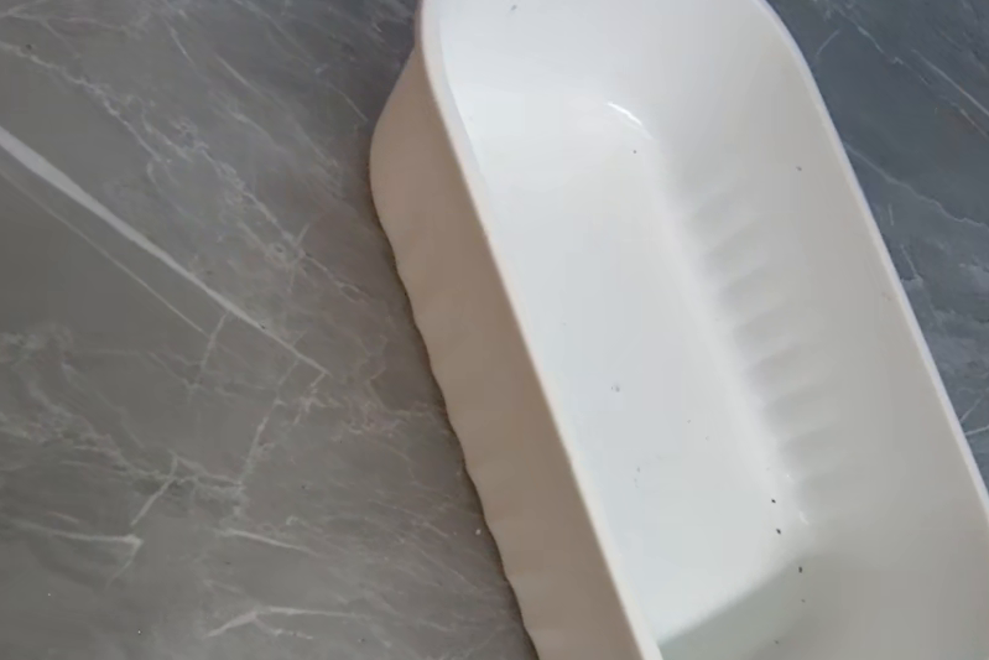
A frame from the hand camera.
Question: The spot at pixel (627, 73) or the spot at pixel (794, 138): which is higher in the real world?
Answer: the spot at pixel (794, 138)

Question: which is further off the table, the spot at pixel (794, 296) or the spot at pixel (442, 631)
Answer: the spot at pixel (794, 296)

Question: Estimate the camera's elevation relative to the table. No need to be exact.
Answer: 216 mm

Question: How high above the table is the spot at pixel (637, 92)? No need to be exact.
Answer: 17 mm

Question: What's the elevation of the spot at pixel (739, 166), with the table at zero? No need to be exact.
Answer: 31 mm

